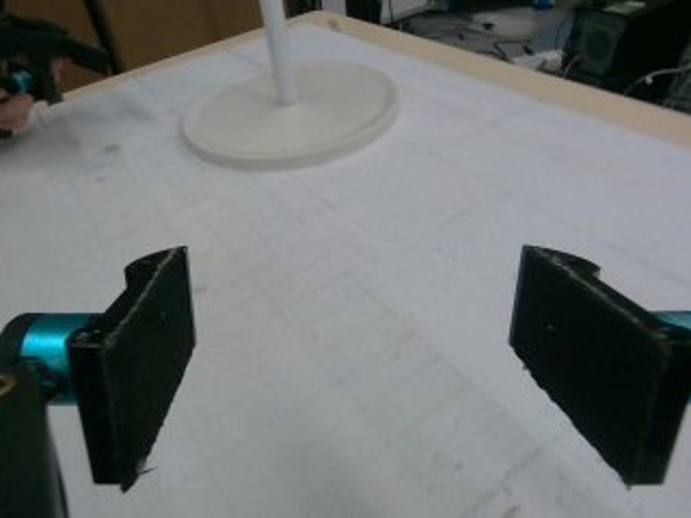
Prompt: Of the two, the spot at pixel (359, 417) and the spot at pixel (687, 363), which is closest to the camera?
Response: spot at pixel (687, 363)

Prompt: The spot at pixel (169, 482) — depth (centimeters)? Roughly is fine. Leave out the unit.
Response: 20

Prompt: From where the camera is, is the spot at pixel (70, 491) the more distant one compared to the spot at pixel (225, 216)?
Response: no

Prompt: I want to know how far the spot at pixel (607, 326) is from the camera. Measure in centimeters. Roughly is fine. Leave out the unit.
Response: 8

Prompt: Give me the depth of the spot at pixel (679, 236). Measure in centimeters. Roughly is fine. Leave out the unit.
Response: 29

